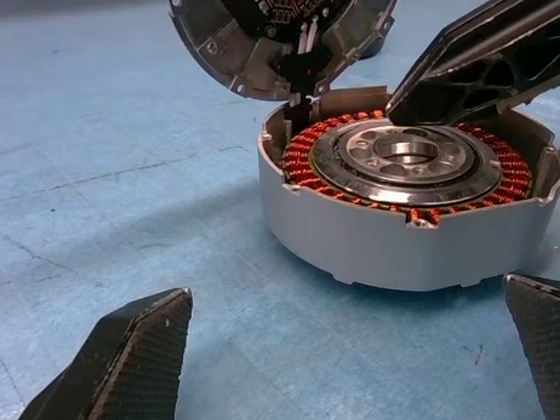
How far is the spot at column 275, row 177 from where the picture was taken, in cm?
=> 13.4 cm
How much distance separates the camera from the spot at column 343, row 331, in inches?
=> 5.0 in
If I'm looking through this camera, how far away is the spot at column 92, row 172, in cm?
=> 19.8 cm
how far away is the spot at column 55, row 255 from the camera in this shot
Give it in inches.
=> 6.0 in
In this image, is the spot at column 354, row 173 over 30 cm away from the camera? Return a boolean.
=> False
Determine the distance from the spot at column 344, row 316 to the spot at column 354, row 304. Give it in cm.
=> 0.6 cm
